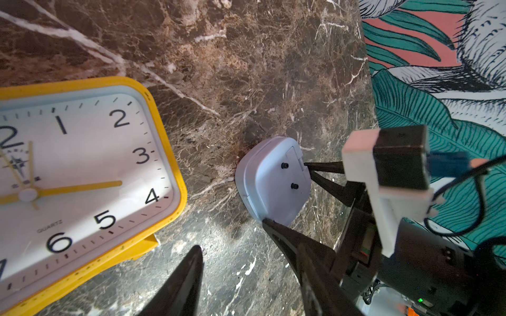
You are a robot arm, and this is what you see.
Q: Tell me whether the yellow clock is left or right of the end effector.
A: Left, that's it.
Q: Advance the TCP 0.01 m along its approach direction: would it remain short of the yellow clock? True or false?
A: true
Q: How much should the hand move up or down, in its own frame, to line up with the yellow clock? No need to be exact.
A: 0.02 m up in the tool frame.
